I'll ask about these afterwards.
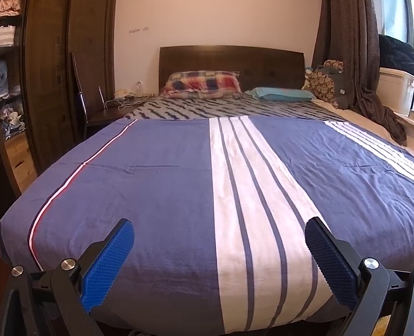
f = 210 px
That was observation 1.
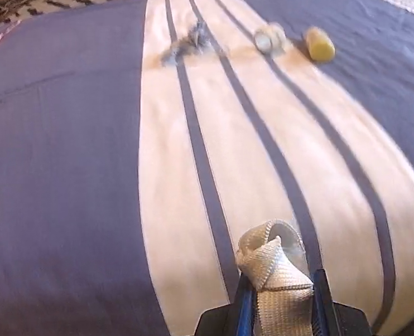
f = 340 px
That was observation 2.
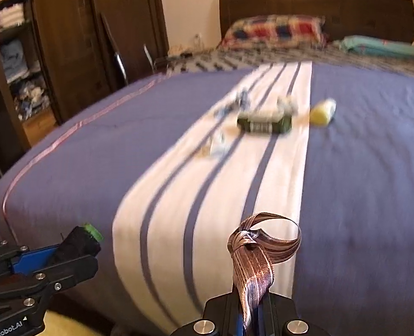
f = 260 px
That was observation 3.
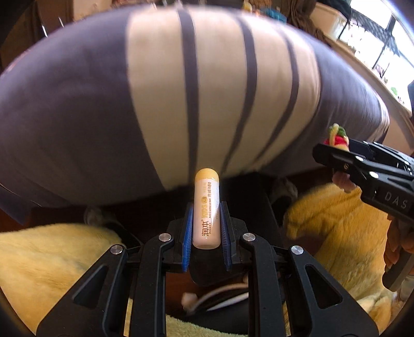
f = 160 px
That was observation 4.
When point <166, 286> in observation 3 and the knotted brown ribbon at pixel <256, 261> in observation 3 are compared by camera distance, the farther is point <166, 286> in observation 3.
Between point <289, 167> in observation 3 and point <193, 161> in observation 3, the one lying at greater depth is point <193, 161> in observation 3.
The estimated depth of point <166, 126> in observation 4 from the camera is 130 mm.
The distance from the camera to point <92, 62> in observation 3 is 1539 mm.
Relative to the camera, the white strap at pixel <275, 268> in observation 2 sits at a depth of 105 mm.
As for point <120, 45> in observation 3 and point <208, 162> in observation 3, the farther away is point <120, 45> in observation 3.
